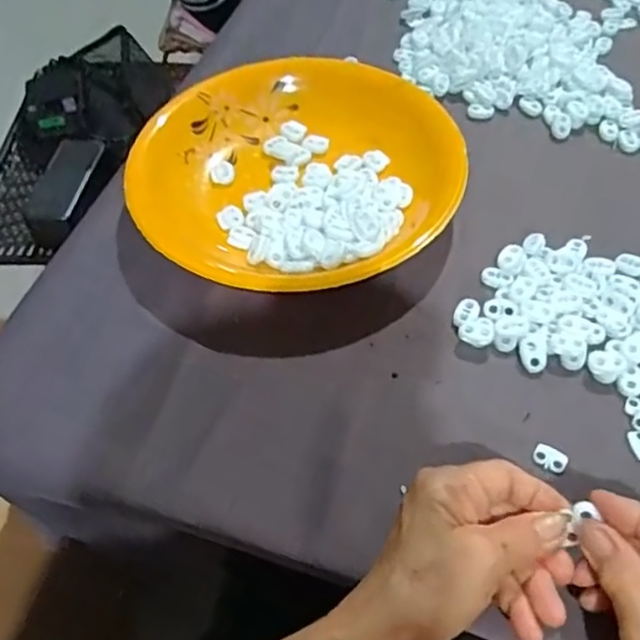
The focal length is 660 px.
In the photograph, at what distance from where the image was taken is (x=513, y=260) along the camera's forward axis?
0.457 meters

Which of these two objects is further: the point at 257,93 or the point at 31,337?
the point at 257,93

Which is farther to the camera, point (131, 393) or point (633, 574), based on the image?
point (131, 393)

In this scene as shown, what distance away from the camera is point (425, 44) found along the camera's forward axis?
24.12 inches

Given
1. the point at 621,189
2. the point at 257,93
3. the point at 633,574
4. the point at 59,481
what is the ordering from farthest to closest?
the point at 257,93
the point at 621,189
the point at 59,481
the point at 633,574

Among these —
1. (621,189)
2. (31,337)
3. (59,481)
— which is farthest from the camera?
(621,189)

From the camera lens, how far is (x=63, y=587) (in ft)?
2.026

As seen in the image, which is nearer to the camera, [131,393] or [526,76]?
[131,393]

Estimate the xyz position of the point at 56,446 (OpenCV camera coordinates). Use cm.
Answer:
(-15.7, 7.6, 39.3)

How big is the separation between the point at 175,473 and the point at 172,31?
962mm

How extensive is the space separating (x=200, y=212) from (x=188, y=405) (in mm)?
160

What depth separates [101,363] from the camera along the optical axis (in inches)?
16.58

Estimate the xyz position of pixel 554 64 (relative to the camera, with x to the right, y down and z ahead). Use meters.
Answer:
(0.206, -0.225, 0.581)

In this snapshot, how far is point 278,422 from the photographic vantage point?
402 mm

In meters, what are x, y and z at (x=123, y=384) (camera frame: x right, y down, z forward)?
(-0.124, 0.041, 0.416)

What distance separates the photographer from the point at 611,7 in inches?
25.57

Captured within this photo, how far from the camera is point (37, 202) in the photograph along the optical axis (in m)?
0.738

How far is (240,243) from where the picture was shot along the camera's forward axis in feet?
1.559

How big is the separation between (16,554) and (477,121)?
0.561 meters

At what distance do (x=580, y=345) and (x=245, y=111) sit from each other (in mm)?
336

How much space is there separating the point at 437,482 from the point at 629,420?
150 millimetres

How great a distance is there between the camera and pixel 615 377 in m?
0.405

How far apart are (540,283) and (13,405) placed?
347 mm
